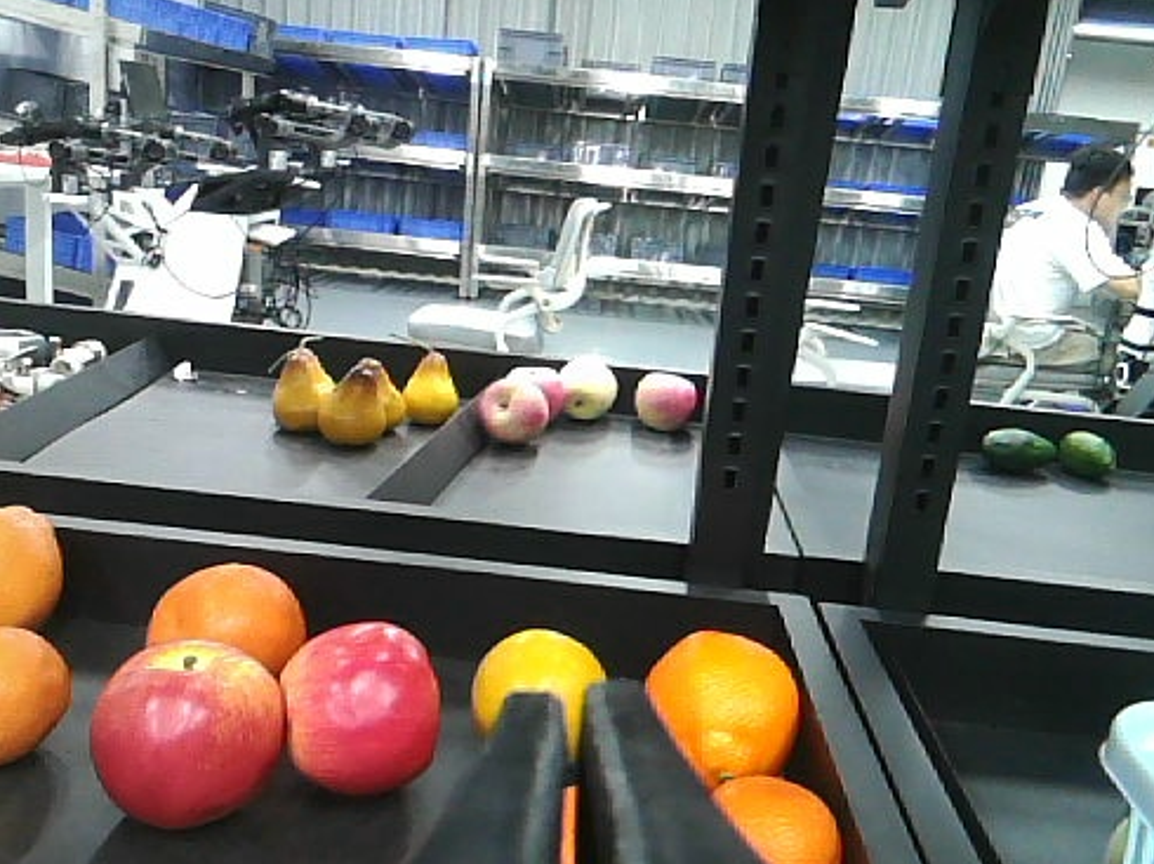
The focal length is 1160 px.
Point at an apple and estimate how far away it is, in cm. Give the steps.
Position in the image: (189, 719)
Edge pixels: (187, 641), (187, 827)
Apparent span = 827 - 641 = 186 px
Physical span ~ 9.3 cm
Depth = focal length * physical span / apparent span = 1160 * 9.3 / 186 = 58.0 cm
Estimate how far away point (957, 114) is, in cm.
74.1
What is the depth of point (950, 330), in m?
0.775
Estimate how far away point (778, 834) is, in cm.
54.2
